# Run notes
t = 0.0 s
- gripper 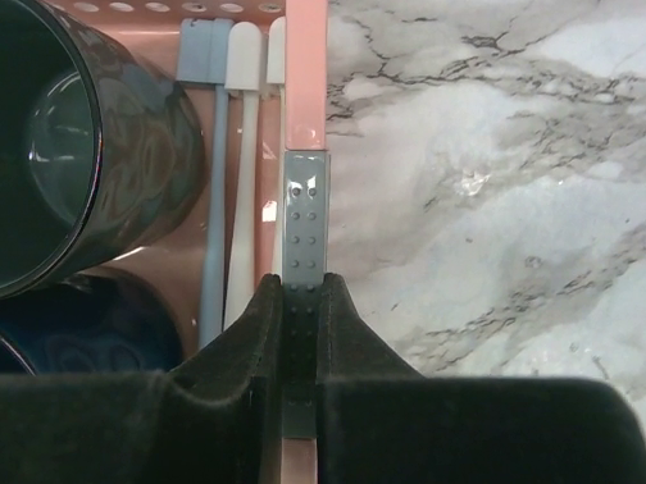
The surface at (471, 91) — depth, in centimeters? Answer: 20.2 centimetres
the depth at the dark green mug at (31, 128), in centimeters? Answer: 19.7 centimetres
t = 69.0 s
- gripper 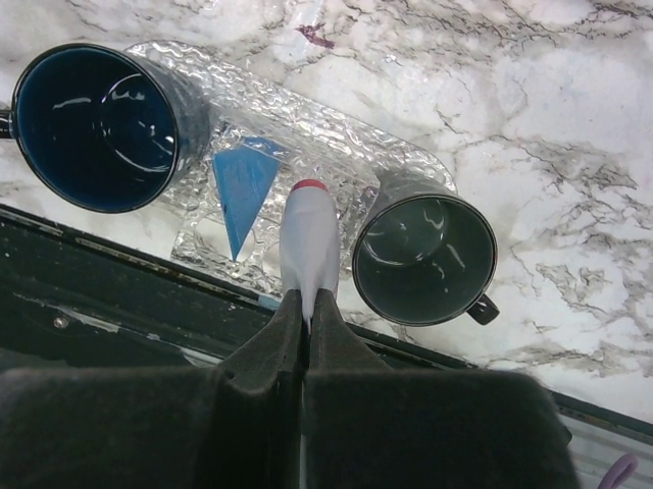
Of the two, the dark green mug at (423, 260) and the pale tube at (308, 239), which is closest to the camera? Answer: The pale tube
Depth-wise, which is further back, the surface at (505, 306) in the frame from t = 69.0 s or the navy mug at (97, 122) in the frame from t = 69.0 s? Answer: The surface at (505, 306) in the frame from t = 69.0 s
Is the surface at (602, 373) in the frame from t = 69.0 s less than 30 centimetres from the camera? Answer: No
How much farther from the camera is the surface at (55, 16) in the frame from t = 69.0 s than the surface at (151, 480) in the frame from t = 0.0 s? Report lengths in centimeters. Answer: 22.6 centimetres
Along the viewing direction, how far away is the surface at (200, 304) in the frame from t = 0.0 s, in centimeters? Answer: 21.2 centimetres
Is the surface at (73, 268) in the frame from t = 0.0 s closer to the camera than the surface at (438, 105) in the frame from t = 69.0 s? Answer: Yes
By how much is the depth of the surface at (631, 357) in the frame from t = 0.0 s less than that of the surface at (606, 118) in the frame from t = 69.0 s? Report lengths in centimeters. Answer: 10.1 centimetres
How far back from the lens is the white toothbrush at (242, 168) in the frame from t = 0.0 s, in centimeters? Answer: 20.6 centimetres
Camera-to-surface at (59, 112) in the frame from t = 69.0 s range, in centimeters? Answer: 23.3 centimetres
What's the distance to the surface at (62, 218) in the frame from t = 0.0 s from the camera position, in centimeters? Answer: 20.2 centimetres
